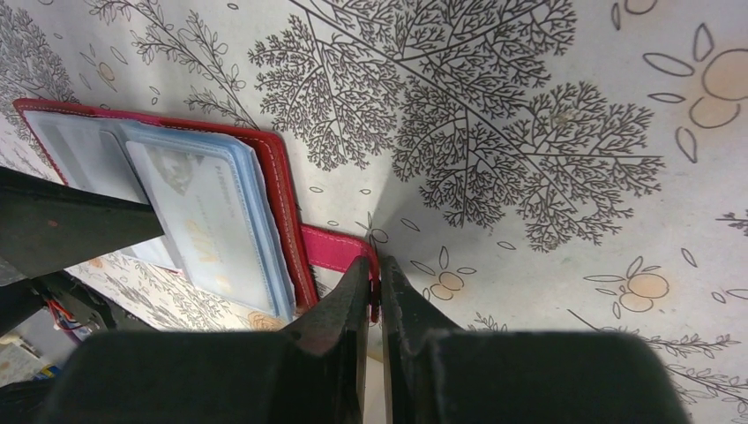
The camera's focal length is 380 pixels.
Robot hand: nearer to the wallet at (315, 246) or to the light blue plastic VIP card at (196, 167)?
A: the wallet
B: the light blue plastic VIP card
A
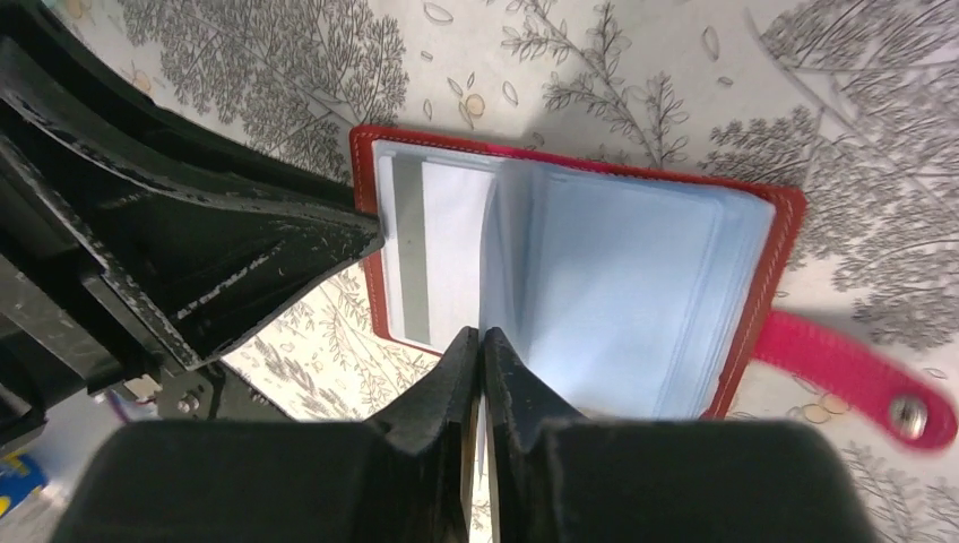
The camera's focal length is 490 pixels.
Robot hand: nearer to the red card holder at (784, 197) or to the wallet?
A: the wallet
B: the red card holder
A
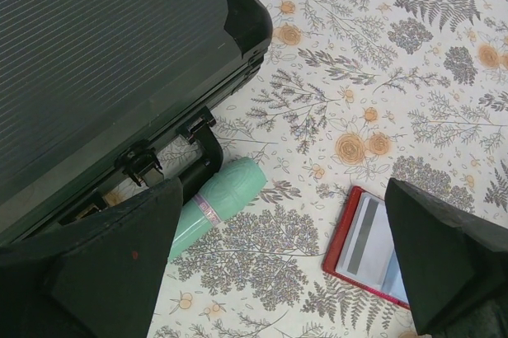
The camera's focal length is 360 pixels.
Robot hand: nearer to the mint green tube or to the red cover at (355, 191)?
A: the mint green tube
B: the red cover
A
